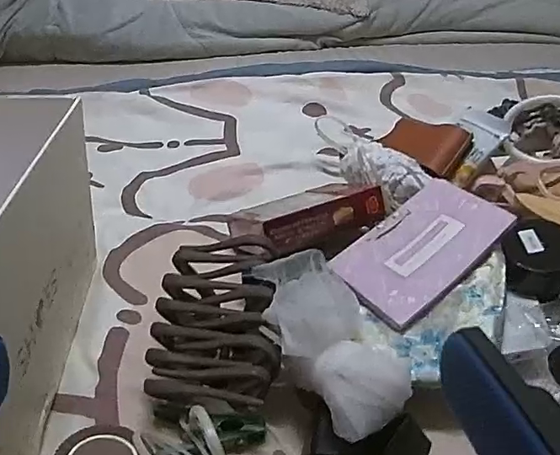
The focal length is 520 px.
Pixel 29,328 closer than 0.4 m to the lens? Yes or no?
Yes.

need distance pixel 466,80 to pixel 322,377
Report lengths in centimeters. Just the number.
46.7

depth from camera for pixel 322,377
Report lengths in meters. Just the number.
0.210

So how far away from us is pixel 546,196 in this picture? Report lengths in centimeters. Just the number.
32.4

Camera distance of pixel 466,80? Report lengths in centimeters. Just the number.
56.4

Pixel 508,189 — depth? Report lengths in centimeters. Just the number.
35.6

